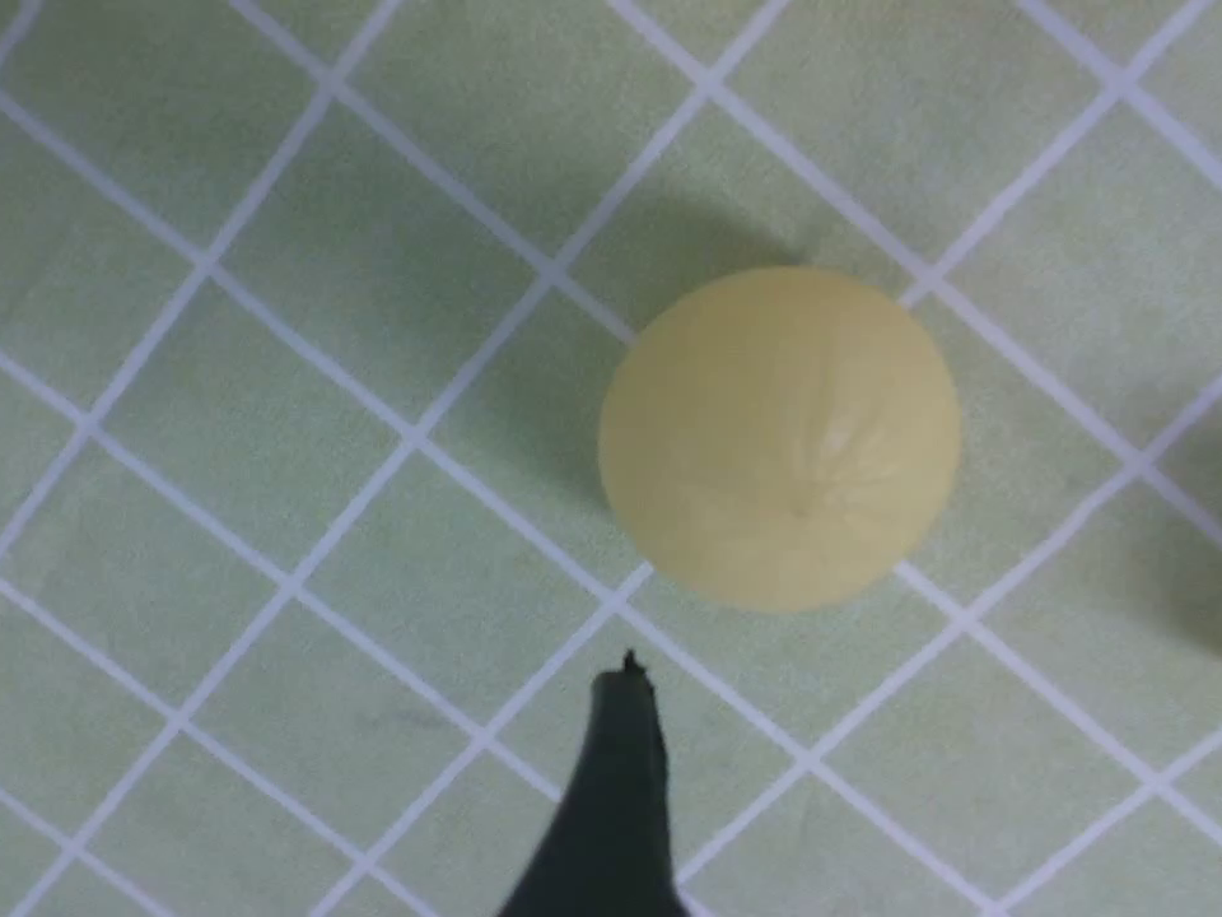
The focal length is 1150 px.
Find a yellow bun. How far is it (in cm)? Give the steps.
Position in the image: (782, 405)
Opposite edges: (653, 564), (905, 312)
Apparent size = sqrt((905 - 653)^2 + (564 - 312)^2) = 356 px
Actual size: about 5.5 cm
Depth = focal length * actual size / apparent size = 1150 * 5.5 / 356 = 17.8 cm
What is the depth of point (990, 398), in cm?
20.2
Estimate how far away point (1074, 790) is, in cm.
21.9
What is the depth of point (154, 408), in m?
0.218
